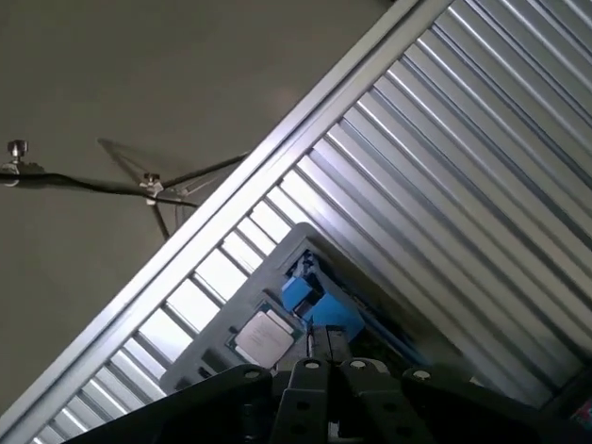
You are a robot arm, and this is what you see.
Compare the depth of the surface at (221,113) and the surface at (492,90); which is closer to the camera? The surface at (492,90), by the look of it.
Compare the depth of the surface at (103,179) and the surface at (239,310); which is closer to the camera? The surface at (239,310), by the look of it.
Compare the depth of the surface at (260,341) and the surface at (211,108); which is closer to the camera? The surface at (260,341), by the look of it.
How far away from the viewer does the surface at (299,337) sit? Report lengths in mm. I'd say 329 mm.
